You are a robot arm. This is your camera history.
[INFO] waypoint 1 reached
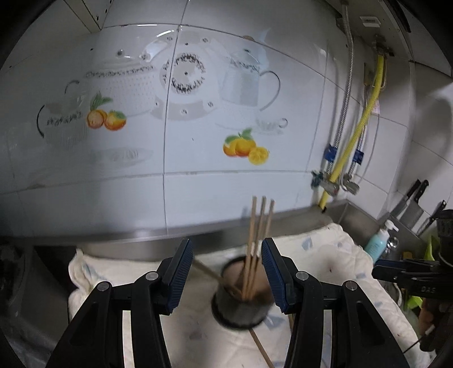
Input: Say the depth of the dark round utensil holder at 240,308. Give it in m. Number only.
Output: 0.213
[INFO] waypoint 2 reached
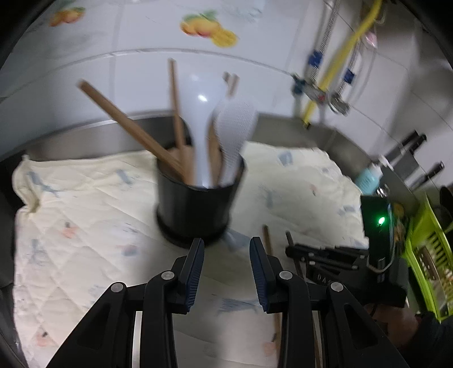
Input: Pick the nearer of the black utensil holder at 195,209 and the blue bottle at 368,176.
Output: black utensil holder
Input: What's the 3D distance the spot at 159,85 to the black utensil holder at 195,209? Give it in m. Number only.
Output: 0.213
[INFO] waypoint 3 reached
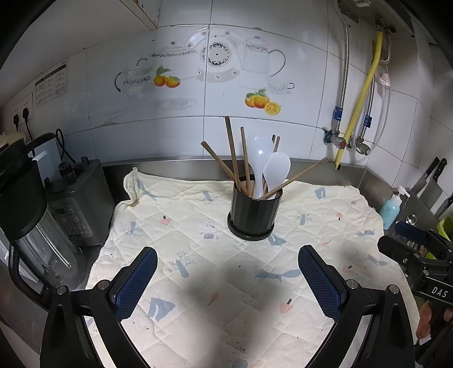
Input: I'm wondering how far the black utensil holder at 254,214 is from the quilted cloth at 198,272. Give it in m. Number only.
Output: 0.155
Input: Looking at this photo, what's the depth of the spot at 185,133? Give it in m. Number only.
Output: 0.416
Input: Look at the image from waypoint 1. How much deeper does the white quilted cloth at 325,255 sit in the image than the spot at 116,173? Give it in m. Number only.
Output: 0.210
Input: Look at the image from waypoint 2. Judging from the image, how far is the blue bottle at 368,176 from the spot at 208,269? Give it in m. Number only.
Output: 0.493
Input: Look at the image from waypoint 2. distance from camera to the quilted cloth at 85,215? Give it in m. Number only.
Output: 0.207
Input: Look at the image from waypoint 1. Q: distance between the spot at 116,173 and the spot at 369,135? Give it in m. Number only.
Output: 0.728
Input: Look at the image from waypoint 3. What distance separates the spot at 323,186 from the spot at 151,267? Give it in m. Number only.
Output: 0.563
